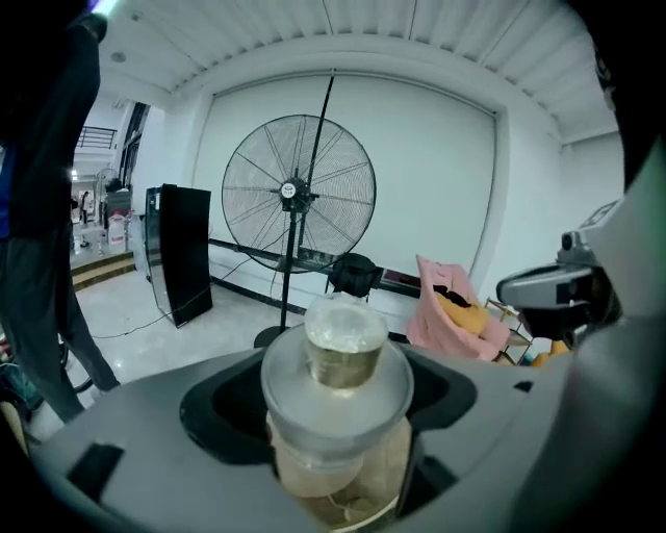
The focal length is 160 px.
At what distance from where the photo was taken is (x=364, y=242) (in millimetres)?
1479

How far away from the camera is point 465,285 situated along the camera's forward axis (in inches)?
44.50

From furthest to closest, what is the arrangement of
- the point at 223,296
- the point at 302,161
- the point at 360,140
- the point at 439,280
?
the point at 223,296, the point at 360,140, the point at 439,280, the point at 302,161

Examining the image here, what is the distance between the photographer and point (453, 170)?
3.723 feet

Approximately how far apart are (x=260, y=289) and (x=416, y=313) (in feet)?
4.986

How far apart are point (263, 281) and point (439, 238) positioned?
1.835 metres

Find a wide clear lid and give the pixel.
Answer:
(335, 419)

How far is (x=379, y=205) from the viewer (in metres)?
1.372

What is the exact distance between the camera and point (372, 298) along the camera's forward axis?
144.6 centimetres

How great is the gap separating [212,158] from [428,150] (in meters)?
2.558

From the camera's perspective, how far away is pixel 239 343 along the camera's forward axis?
1.062m

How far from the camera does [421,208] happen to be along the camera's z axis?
1.298 m

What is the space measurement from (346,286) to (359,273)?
6.74 inches

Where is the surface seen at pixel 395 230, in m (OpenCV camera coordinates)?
(0.604, -0.357, 1.398)

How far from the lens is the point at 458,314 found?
31.26 inches

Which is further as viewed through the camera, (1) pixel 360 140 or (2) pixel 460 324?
(1) pixel 360 140

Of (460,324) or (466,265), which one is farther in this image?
(466,265)

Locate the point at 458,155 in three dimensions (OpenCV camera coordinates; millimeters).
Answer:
(1230, -1099, 1079)
